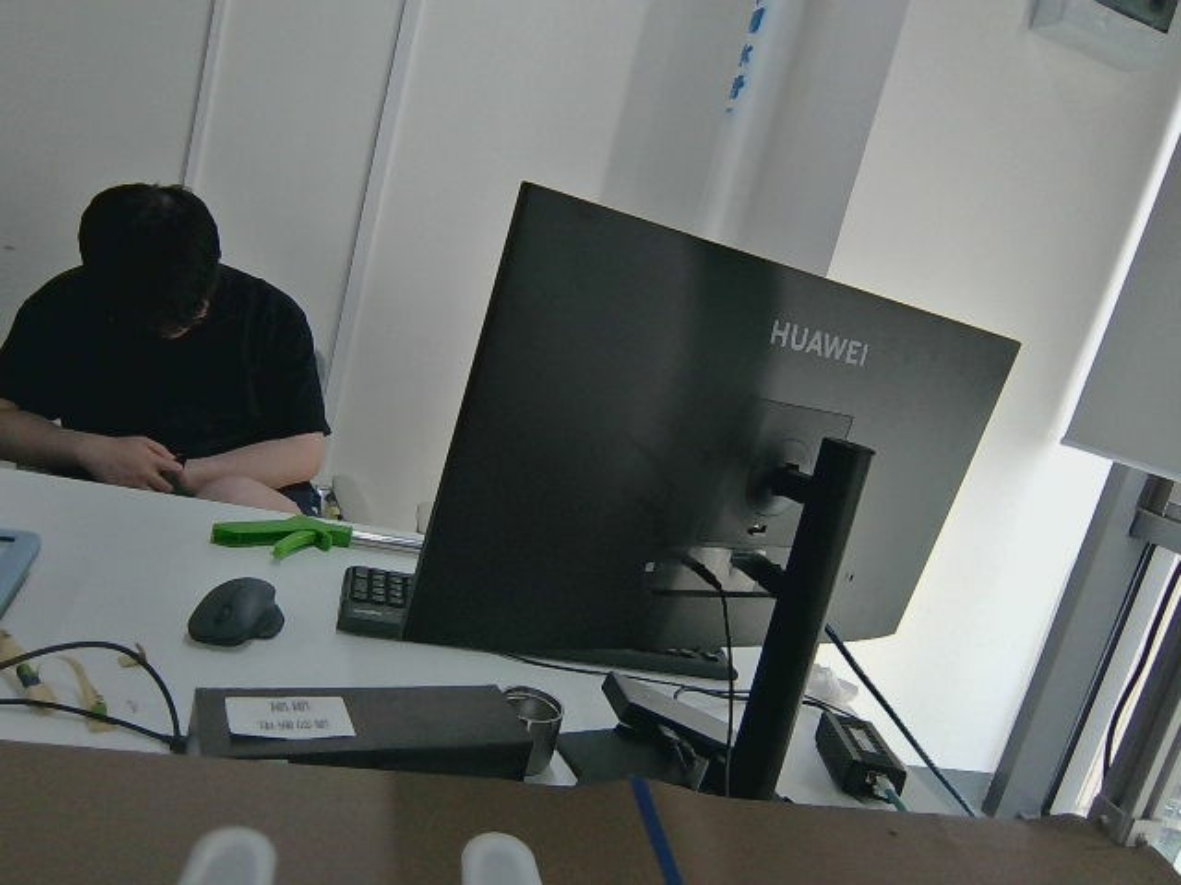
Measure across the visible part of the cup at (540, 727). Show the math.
Actual size ≈ 6.2 cm
Endpoints: (529, 685), (549, 760)
Size in the image = √((549 - 529)² + (760 - 685)²) = 78 px
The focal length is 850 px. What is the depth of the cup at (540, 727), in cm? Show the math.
Depth = focal length · actual size / size in the image = 850 · 6.2 / 78 = 67.6 cm
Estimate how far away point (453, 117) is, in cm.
220.1
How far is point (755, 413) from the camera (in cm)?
64.1
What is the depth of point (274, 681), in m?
0.737
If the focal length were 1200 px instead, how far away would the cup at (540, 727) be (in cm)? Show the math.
Depth = focal length · actual size / size in the image = 1200 · 6.2 / 78 = 95.4 cm
